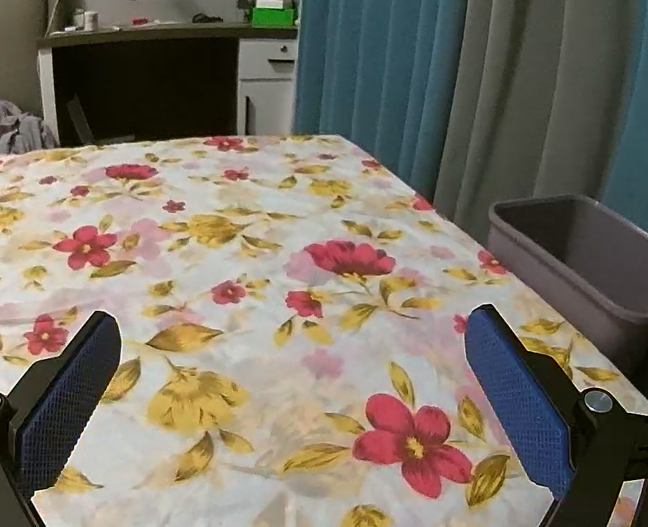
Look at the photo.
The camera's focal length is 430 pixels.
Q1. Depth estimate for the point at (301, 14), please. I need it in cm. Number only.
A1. 125.2

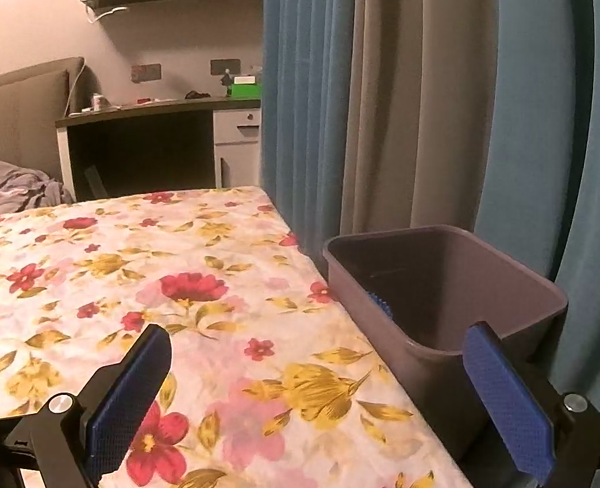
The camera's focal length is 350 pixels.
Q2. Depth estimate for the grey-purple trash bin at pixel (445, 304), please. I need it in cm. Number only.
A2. 52.1

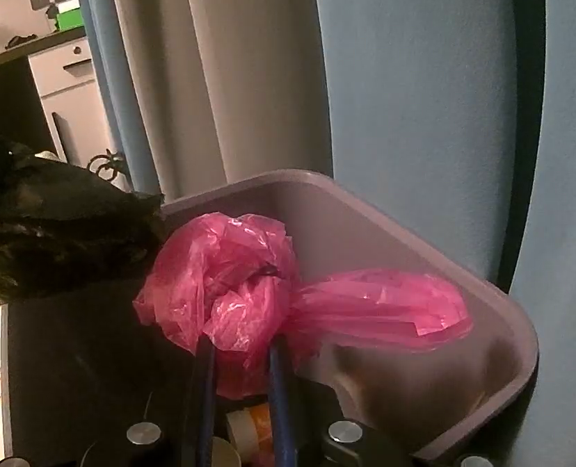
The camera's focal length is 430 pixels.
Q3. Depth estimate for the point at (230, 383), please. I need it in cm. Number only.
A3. 12.2

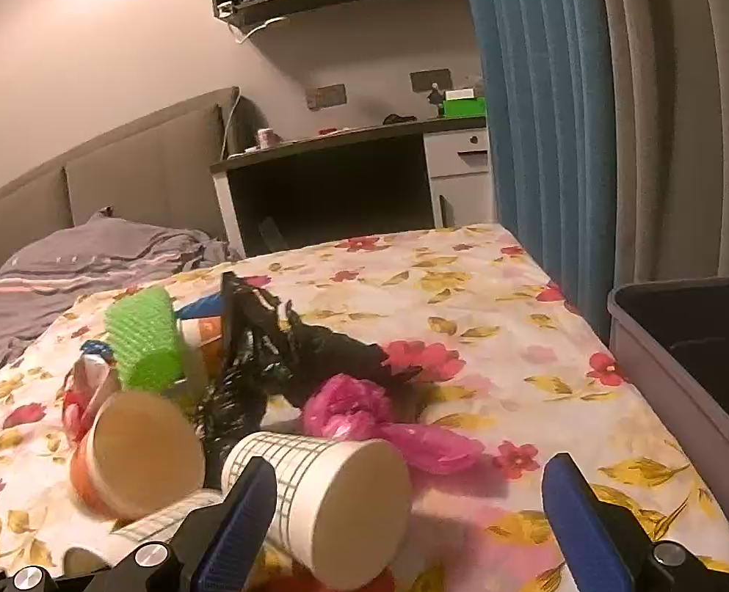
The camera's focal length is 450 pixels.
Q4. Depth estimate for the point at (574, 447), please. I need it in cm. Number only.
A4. 23.2

